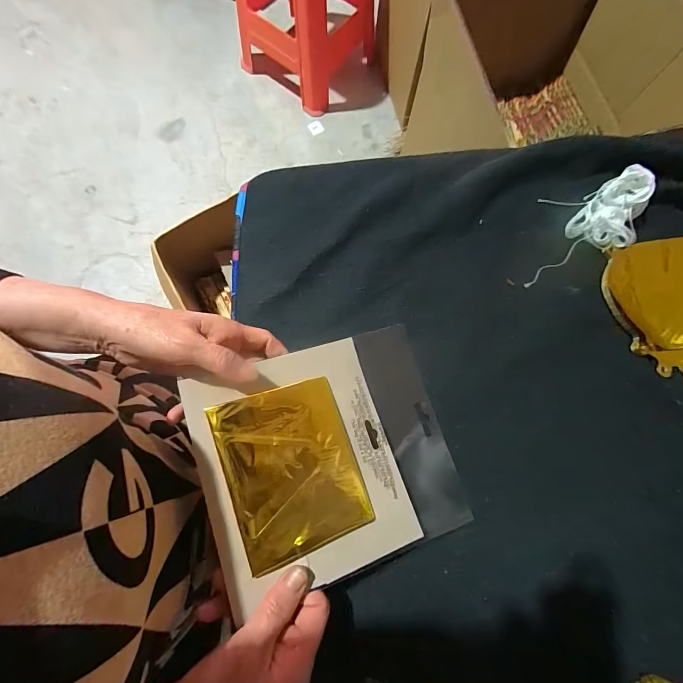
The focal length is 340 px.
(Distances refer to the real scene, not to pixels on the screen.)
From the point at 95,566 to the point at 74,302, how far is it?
0.20m

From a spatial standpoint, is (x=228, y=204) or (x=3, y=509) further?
(x=228, y=204)

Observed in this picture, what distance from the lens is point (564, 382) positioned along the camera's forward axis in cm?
34.9

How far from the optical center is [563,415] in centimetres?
34.4

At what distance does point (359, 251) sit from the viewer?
0.38m

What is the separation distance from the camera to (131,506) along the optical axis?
8.40 inches

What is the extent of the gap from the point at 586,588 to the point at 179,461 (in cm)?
38.1

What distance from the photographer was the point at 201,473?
0.927 feet

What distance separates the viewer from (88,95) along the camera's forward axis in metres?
1.21

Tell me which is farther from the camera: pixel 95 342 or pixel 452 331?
pixel 452 331

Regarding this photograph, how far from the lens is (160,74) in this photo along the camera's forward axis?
4.095 feet

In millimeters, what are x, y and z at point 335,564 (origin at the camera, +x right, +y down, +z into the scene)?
(-5, 185, 284)

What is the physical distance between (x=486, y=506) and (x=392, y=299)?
22.5 cm

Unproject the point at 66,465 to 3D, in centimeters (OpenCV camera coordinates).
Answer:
(-14.6, 6.6, 18.2)

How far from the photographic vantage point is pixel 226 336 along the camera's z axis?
0.966 feet

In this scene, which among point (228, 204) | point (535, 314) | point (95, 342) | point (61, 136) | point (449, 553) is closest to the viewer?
point (95, 342)

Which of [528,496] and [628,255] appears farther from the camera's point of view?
[628,255]

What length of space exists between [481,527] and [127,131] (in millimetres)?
1440

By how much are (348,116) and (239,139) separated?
1.311 feet

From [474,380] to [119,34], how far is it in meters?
1.71

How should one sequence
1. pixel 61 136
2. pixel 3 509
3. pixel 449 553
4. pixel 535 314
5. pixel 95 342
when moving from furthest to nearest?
pixel 61 136 → pixel 535 314 → pixel 449 553 → pixel 95 342 → pixel 3 509

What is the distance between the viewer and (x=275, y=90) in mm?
1244

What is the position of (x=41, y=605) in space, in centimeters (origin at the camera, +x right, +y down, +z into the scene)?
(-13.6, 11.9, 15.5)
